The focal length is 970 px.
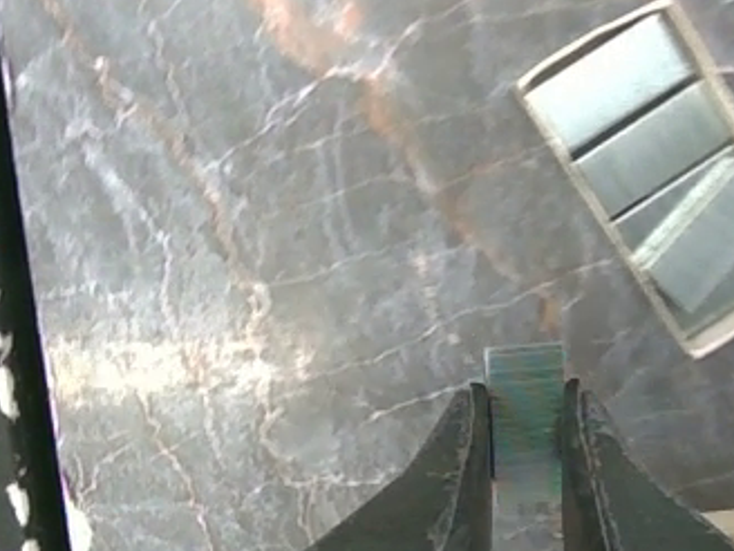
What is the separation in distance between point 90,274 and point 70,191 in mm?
15

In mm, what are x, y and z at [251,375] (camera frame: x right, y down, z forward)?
(-20, 18, 183)

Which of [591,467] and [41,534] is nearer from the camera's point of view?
[591,467]

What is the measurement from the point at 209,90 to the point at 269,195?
2.1cm

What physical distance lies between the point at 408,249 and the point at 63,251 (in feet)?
0.197

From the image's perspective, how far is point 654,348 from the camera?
0.179 m

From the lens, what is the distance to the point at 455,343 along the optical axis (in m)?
0.180

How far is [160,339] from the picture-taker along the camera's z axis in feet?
0.599

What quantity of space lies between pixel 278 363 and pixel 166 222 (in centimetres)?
3.2

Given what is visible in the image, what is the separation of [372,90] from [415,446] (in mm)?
66

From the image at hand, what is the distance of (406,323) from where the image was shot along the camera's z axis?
180mm

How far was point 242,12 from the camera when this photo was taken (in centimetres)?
17.4

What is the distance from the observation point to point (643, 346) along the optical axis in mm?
179

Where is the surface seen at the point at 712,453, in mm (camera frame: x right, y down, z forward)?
(68, 35, 181)

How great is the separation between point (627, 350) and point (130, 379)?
0.091 meters

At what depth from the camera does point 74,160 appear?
0.179 metres

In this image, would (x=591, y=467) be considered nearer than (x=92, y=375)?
Yes

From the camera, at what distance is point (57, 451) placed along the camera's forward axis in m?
0.187

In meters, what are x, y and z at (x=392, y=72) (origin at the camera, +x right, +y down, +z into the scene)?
(0.005, -0.036, 0.174)

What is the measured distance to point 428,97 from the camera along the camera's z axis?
0.571ft

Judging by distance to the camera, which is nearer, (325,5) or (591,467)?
(591,467)
